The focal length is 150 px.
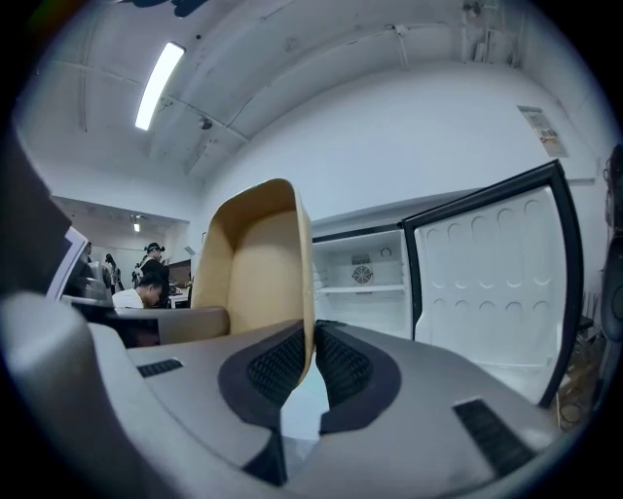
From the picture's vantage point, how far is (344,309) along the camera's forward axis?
2.297ft

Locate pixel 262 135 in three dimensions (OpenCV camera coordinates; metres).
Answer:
(-0.695, -1.550, 1.683)

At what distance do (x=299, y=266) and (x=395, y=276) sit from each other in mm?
607

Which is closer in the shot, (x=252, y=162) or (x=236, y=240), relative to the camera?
(x=236, y=240)

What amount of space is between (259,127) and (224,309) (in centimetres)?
241.7

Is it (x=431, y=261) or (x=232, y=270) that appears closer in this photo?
(x=232, y=270)

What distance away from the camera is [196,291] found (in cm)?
12.7

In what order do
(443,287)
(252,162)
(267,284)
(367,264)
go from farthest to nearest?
(252,162), (367,264), (443,287), (267,284)

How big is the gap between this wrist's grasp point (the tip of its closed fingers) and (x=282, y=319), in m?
0.032

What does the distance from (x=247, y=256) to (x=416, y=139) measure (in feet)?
4.327

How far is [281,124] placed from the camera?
4.956 ft

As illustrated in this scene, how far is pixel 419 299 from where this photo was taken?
0.347 m

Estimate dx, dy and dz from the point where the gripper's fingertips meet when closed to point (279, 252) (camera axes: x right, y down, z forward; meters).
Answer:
(-0.026, -0.048, 0.039)

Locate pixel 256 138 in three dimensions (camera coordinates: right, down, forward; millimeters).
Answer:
(-806, -1571, 1751)

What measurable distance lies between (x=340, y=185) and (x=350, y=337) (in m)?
1.152

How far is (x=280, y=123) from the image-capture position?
1522 mm

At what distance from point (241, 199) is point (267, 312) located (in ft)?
0.401

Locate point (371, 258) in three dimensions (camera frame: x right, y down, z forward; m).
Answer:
(0.275, 0.049, 0.659)

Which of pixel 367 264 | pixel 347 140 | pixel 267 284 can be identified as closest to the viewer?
pixel 267 284

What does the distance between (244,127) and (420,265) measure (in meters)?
2.473

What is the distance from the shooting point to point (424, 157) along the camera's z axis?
772 millimetres

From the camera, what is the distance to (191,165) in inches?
83.37

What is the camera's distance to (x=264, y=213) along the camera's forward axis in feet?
0.525

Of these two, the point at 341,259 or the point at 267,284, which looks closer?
the point at 267,284

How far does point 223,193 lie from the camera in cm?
203.8

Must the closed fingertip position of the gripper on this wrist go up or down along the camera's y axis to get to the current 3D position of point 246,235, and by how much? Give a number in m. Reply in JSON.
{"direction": "up", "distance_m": 0.068}

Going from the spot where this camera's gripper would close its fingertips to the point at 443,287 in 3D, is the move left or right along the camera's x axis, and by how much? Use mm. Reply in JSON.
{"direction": "right", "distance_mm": 334}
